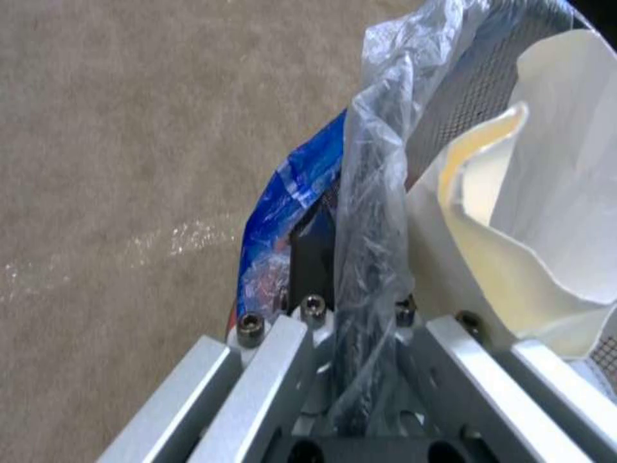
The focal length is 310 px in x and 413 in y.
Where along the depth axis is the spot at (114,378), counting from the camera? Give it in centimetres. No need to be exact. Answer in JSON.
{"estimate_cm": 42}

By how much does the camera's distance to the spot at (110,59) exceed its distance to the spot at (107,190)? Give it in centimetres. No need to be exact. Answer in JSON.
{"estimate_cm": 12}

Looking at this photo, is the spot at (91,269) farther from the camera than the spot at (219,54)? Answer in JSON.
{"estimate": false}

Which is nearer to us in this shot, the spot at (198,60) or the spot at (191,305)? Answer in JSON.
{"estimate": "spot at (191,305)"}

